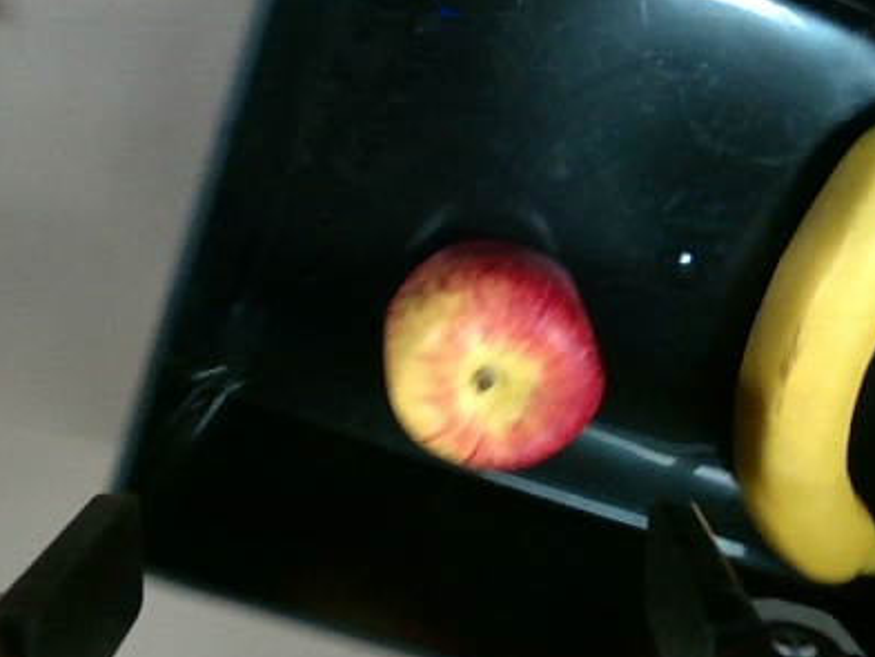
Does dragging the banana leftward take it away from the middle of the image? no
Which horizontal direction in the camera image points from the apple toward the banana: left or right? right
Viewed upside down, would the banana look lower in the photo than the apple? yes
